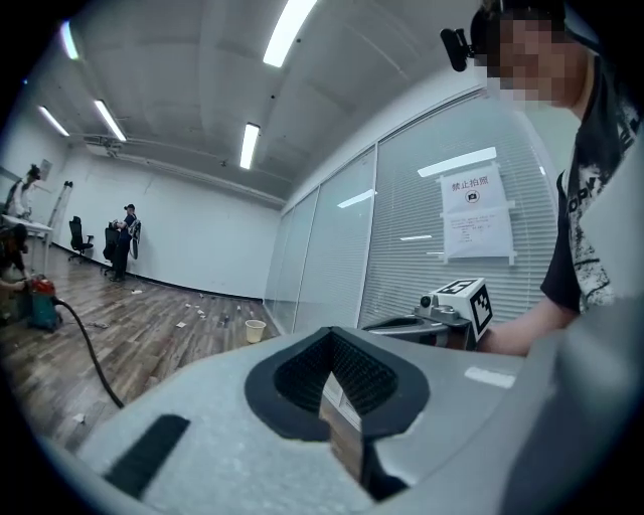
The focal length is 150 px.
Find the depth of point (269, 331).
2.2 metres.

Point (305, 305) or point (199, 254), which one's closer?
Point (305, 305).

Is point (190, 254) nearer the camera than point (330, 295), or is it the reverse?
Point (330, 295).

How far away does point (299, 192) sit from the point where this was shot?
2.9 metres.

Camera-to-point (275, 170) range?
3.5 metres.

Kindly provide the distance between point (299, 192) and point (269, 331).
2.6 metres.

